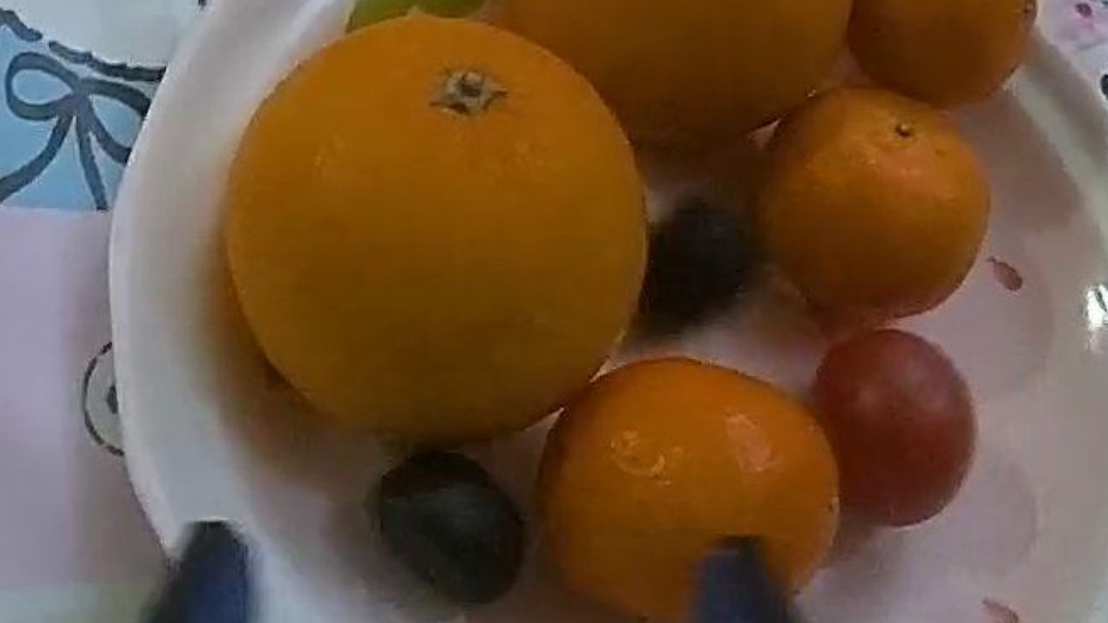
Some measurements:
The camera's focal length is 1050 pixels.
If I put my fingers on the left side of the small red tomato at <891, 407>, from the camera's view, are they between the small red tomato at <891, 407> and the dark grape at <441, 515>? -> Yes.
Poking the white plate at <1024, 622> so it moves toward the image's vertical centre line: right or left side? -> Right.
To have a horizontal scan of the image reach the small red tomato at <891, 407> only after the dark grape at <441, 515>, should it begin at the right or left edge? -> Left.
Counting pixel rows from the top of the image, which of the small red tomato at <891, 407> or the dark grape at <441, 515> has the higher row index? -> The dark grape.
